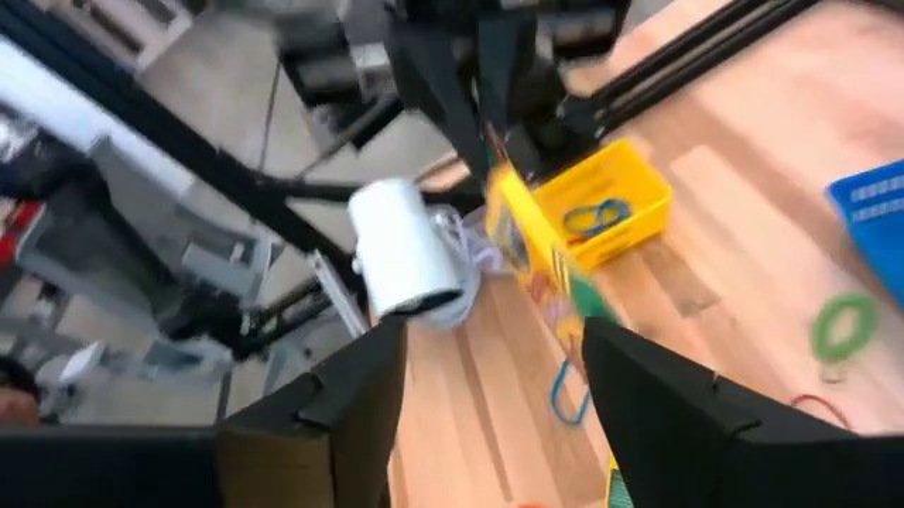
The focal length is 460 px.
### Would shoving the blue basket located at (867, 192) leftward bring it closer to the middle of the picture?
yes

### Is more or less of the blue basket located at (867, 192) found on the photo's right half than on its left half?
more

